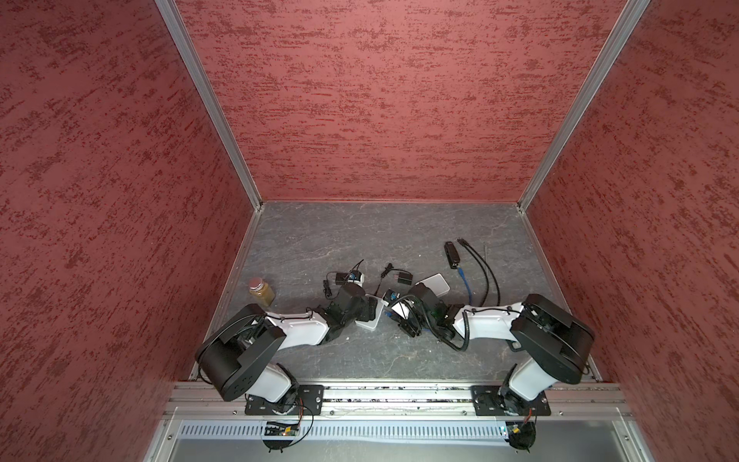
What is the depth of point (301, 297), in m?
0.947
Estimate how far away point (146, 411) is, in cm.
67.9
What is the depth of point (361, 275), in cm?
85.0
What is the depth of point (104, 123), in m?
0.574
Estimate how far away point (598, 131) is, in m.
0.868
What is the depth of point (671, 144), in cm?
64.8
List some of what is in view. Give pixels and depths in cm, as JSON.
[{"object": "spice jar with brown contents", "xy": [263, 291], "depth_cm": 86.6}]
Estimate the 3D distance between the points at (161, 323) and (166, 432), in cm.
27.1
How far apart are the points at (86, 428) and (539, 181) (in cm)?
150.3
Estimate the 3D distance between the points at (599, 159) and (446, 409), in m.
0.863
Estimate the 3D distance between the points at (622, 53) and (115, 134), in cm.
130.0
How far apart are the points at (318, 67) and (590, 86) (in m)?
0.842
